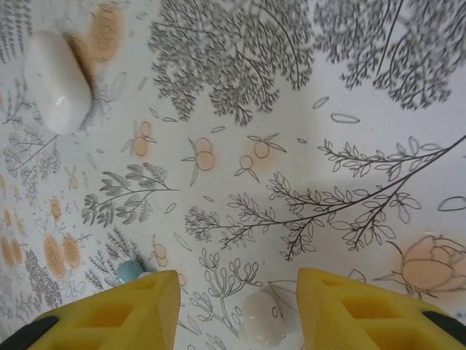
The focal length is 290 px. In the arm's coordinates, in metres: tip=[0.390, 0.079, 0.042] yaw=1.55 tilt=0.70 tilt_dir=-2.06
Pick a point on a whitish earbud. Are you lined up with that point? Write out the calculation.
Whitish earbud: at (261, 322)
Going straight down, the gripper lands at: (278, 254)
Error right in the image ~ -0.003 m
Error up in the image ~ -0.027 m
Image right, in the arm's axes = (cos(yaw), sin(yaw)) = (cos(1.55), sin(1.55)) = (0.021, 1.000)
Image up, in the arm's axes = (-sin(yaw), cos(yaw)) = (-1.000, 0.021)
Move = error right * image right + error up * image up = -0.003 * (0.021, 1.000) + (-0.027) * (-1.000, 0.021) = (0.027, -0.004) m
Goal = tip + move = (0.390, 0.079) + (0.027, -0.004) = (0.417, 0.075) m
Length of the move = sqrt(0.027**2 + (-0.004)**2) = 0.027 m
Lined up (within 0.02 m)? 0.027 >= 0.02, so no
